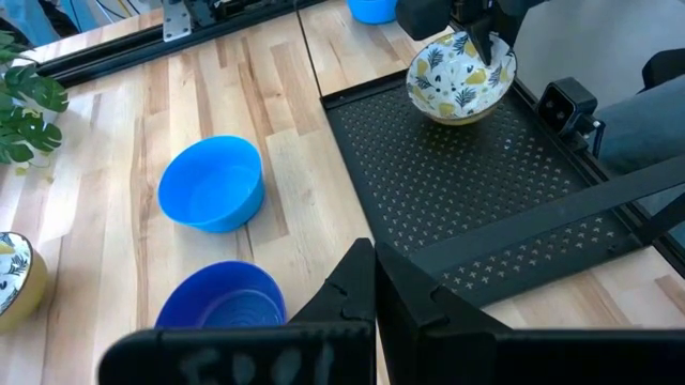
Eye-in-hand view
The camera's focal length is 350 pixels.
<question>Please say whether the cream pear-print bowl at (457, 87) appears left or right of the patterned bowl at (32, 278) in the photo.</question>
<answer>right</answer>
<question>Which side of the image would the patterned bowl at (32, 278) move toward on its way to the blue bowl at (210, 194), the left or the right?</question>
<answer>right</answer>
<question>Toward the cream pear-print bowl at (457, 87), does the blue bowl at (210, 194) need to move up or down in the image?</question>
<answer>up</answer>
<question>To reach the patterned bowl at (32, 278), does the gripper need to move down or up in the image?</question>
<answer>down</answer>
